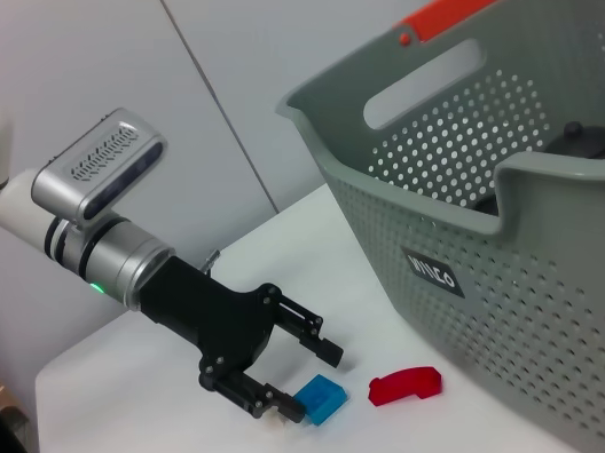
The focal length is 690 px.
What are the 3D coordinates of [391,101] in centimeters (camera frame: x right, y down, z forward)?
(12.0, -16.9, 93.9)

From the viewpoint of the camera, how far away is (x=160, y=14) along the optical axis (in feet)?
2.618

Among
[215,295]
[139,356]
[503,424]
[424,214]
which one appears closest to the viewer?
[424,214]

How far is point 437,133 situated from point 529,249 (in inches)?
12.00

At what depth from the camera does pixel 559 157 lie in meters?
0.233

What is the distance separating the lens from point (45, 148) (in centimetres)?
78.8

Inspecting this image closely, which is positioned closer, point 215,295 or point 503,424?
point 503,424

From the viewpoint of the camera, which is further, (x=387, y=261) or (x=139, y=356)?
(x=139, y=356)

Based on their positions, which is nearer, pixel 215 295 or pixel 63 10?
pixel 215 295

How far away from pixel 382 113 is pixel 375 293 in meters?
0.398

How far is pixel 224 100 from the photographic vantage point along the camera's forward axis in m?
0.855

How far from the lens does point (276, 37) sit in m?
0.858

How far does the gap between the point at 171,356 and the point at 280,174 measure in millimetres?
315

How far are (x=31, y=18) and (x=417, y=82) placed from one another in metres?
0.490

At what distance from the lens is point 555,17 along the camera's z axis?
560mm

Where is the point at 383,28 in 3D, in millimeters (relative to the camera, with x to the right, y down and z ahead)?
(105, -258, 906)

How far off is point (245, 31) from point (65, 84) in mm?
220

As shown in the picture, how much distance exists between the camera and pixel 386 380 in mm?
480

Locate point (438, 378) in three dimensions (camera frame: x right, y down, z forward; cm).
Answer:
(9.0, 10.1, 46.6)

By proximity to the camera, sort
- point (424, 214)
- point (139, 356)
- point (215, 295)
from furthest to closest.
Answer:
point (139, 356) > point (215, 295) > point (424, 214)

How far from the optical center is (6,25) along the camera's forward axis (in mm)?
741

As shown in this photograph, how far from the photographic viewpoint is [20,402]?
836 millimetres

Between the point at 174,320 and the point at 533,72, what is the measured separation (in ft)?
1.166
